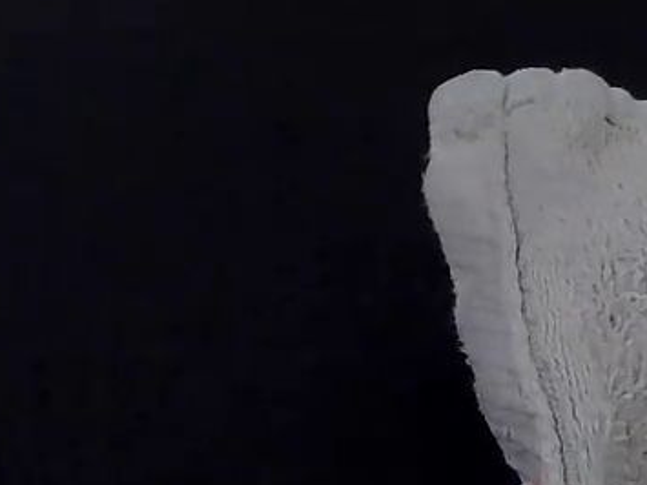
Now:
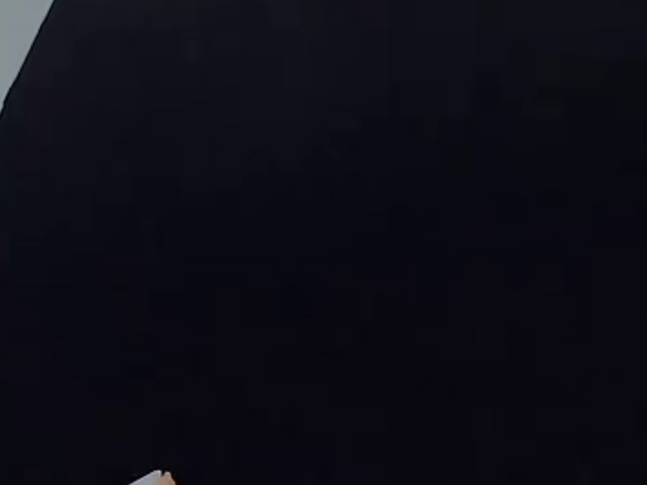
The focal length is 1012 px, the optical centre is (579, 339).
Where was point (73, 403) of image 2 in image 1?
out of view
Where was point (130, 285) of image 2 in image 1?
out of view
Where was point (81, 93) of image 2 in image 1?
out of view
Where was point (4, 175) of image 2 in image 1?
out of view
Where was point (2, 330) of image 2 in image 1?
out of view
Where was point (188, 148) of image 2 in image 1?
out of view
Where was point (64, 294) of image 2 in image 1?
out of view
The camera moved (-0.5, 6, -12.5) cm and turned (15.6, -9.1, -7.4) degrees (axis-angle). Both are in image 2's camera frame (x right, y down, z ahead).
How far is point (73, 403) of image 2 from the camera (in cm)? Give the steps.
Same point in image 1: out of view, so can't triangulate
Depth ≈ 28.0 cm
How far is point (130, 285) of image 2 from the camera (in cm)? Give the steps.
Same point in image 1: out of view, so can't triangulate
Depth ≈ 31.6 cm
